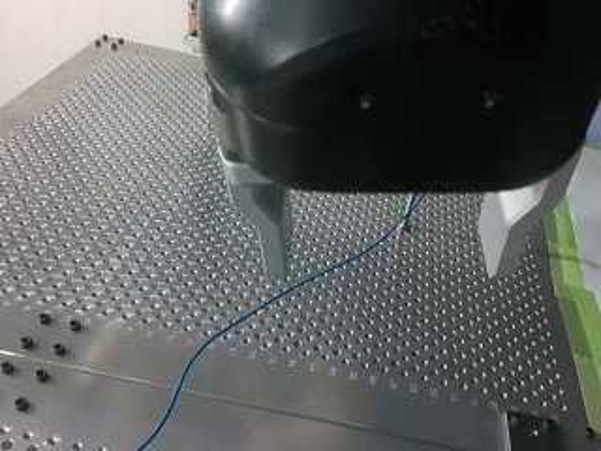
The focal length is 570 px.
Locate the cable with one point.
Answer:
[250,314]

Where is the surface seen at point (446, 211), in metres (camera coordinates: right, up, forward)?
(0.205, 0.020, 0.792)

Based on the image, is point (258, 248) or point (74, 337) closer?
point (74, 337)

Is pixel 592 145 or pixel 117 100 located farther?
pixel 592 145

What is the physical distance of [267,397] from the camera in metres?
0.516

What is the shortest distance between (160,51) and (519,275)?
0.762 m

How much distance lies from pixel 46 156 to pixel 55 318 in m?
0.291

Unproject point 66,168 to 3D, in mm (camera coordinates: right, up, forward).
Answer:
(-296, 72, 758)

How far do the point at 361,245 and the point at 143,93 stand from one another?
47.1cm

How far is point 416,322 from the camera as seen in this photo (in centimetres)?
61.2

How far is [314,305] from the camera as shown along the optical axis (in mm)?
614

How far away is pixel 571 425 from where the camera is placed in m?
0.527

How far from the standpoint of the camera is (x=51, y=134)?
0.818 m

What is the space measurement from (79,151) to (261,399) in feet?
1.505

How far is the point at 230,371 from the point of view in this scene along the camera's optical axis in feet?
1.754

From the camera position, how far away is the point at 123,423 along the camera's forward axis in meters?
0.481

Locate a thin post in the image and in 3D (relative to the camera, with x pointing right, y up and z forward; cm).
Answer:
(406,218), at (14.1, 0.9, 75.3)

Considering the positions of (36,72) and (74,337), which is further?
(36,72)

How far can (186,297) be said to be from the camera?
1.978 feet
